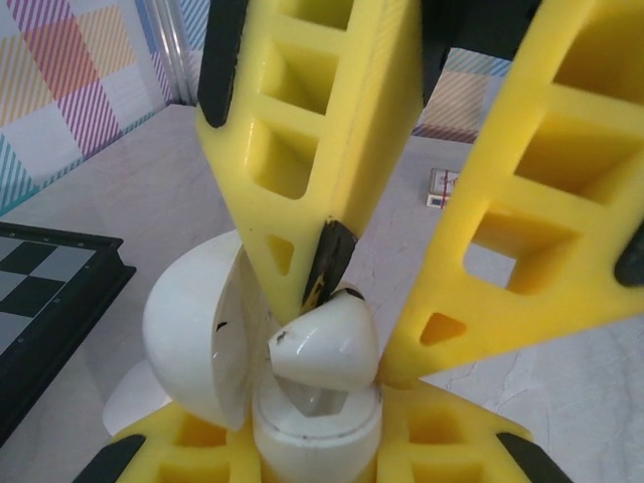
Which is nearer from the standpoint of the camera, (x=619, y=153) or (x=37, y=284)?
(x=619, y=153)

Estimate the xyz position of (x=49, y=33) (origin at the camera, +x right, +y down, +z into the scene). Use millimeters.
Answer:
(-362, -284, 532)

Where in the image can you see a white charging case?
[314,428]

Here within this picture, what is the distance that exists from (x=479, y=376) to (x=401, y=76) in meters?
0.300

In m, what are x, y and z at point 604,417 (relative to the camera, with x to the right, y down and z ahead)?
(0.207, 0.125, 0.281)

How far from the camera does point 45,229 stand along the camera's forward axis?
393 mm

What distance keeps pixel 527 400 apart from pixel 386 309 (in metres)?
0.129

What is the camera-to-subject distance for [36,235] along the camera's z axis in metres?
0.387

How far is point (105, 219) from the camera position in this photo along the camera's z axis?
474mm

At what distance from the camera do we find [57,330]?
319mm

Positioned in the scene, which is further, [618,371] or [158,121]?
[158,121]

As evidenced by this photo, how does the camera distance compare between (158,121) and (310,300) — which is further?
(158,121)

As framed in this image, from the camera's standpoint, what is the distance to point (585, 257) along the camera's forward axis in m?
0.045

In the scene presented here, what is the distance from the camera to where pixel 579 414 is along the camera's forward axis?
0.283 meters

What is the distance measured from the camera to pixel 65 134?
0.581 meters

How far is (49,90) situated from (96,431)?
48.6cm

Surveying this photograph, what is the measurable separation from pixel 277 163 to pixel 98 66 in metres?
0.689

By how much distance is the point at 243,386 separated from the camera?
2.42 inches
